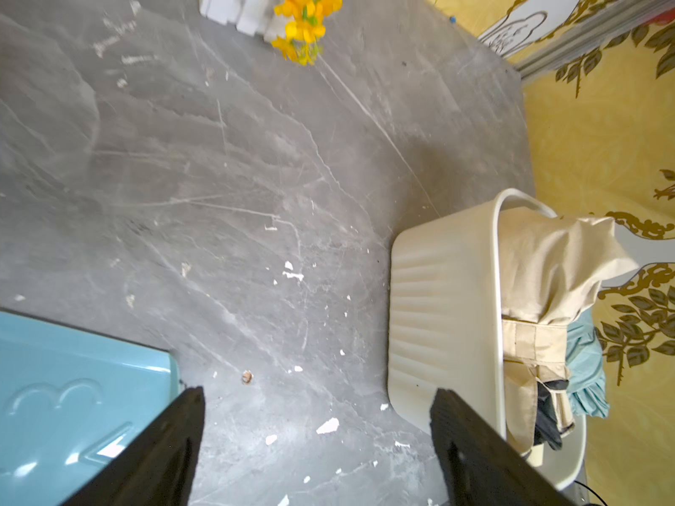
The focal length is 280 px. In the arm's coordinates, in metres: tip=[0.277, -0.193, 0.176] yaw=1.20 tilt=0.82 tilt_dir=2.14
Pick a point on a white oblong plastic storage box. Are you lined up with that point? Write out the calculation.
White oblong plastic storage box: pixel (445, 340)
Going straight down, the gripper lands at: (207, 339)
Gap right in the image: about 0.191 m
Gap up in the image: about -0.005 m
Image right, in the arm's axes = (cos(yaw), sin(yaw)) = (cos(1.20), sin(1.20)) = (0.362, 0.932)
Image up, in the arm's axes = (-sin(yaw), cos(yaw)) = (-0.932, 0.362)
Move = gap right * image right + gap up * image up = 0.191 * (0.362, 0.932) + (-0.005) * (-0.932, 0.362) = (0.074, 0.176) m
New position = tip + move = (0.277, -0.193) + (0.074, 0.176) = (0.351, -0.017) m
Length of the move = sqrt(0.074^2 + 0.176^2) = 0.191 m
Lined up (within 0.02 m)? 0.191 >= 0.02, so no
